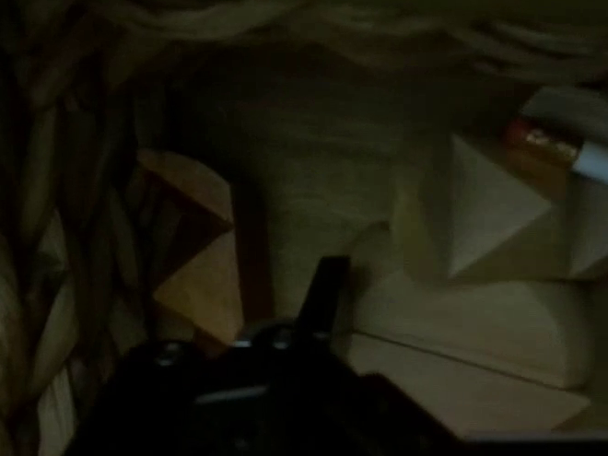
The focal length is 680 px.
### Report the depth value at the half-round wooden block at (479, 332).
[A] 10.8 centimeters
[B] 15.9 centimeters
B

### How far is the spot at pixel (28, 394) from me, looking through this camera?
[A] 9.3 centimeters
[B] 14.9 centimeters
B

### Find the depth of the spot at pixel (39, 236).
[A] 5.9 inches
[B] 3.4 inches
A

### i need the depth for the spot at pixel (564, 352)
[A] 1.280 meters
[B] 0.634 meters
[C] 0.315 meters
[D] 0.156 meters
D

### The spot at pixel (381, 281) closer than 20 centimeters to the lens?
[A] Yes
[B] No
A

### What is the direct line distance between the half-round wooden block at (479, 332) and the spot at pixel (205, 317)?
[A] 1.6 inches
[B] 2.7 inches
B

